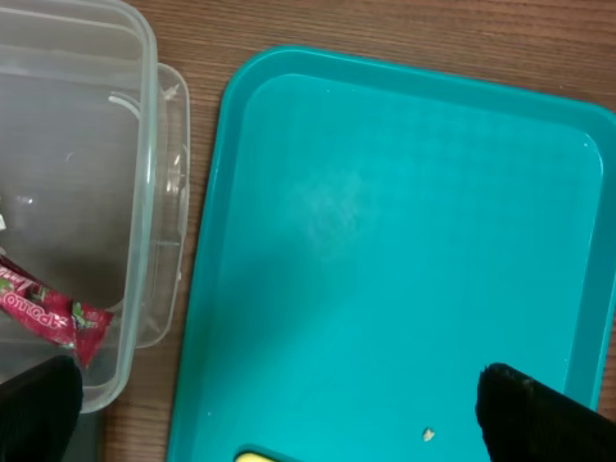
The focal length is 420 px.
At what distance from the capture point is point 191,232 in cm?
28.2

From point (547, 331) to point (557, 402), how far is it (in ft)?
0.95

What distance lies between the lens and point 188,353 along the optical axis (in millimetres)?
279

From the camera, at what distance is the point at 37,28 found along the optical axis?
0.784 ft

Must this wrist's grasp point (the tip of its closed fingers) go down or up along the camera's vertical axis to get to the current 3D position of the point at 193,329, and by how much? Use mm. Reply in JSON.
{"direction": "down", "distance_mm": 33}

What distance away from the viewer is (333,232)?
29.8cm

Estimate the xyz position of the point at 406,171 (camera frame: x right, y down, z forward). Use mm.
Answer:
(70, -43, 306)

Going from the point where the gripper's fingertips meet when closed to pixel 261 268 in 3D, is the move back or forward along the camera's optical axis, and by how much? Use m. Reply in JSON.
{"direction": "forward", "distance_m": 0.196}

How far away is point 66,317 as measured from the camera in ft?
0.67

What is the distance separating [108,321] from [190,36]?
7.72 inches

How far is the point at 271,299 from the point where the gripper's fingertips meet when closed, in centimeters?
19.9

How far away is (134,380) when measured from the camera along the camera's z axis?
28.1 centimetres

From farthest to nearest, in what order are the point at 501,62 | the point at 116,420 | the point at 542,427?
the point at 501,62, the point at 116,420, the point at 542,427

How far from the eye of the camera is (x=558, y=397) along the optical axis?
0.08 m

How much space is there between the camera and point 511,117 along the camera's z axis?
1.041 ft

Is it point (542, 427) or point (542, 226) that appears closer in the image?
point (542, 427)

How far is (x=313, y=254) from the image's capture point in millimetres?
296

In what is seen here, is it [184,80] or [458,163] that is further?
[458,163]

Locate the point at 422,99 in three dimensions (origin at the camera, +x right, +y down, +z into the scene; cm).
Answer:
(8.2, -9.5, 30.6)

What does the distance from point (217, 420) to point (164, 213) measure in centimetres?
15.0

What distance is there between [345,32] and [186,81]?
11.8 cm

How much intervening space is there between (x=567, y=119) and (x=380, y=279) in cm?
18.4

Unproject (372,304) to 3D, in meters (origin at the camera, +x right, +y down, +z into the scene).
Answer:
(0.046, 0.053, 0.304)

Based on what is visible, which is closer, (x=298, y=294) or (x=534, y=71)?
(x=298, y=294)

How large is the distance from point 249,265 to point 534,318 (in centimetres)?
21.8

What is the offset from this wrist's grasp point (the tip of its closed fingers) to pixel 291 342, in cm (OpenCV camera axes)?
(-0.5, 4.5, 20.1)

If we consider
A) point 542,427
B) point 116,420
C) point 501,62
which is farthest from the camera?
point 501,62
